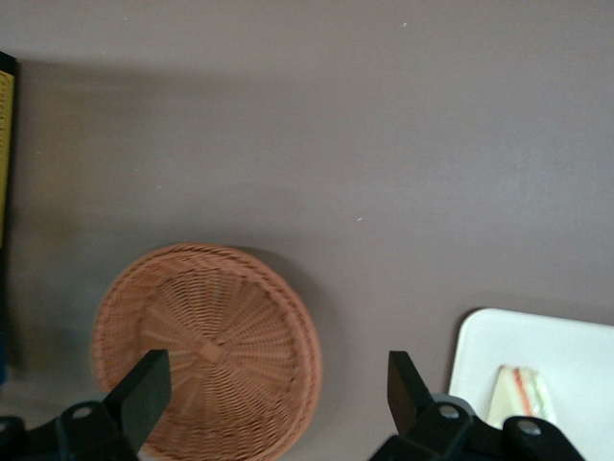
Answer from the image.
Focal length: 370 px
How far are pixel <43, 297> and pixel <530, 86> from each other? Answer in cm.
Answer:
69.3cm
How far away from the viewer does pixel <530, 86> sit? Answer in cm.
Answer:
42.3cm
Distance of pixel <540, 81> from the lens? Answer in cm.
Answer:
42.1cm
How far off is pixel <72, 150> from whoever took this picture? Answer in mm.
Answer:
504mm
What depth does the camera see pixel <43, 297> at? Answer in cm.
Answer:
53.1cm
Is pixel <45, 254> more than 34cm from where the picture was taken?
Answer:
yes
